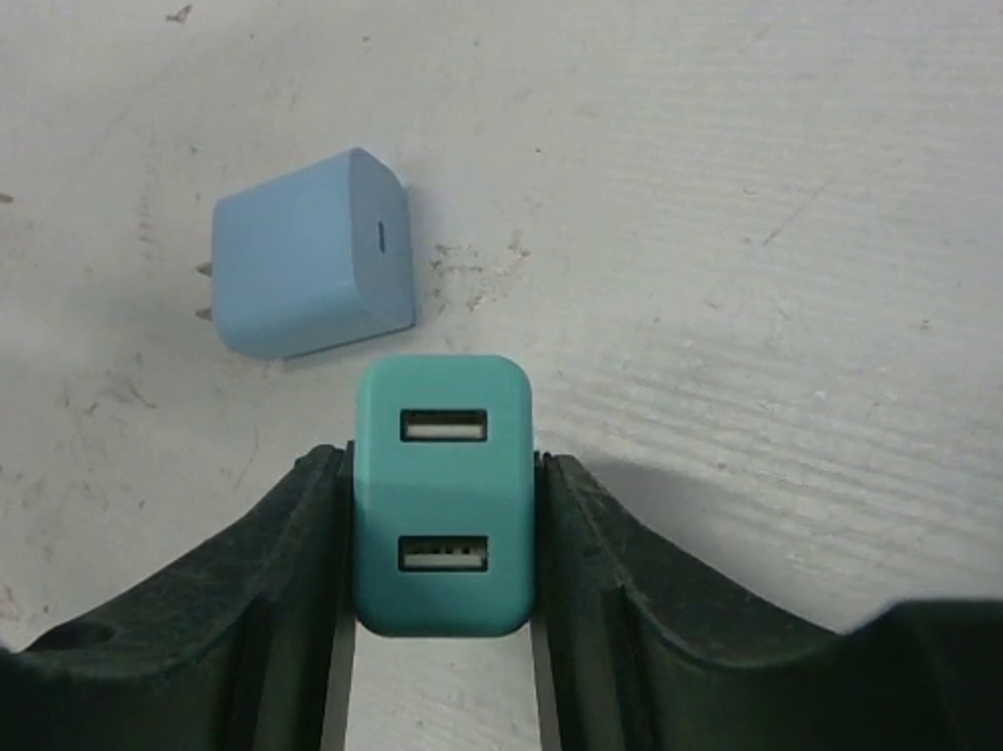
Could you tell me the width of the light blue plug @ column 307, row 232 in metres? Round it. Just the number.
Answer: 0.05
0.04 meters wide hole, the teal plug @ column 445, row 577 pass or not
Answer: Yes
So how long's the teal plug @ column 445, row 577 in metres? Round it. Just the number.
Answer: 0.04
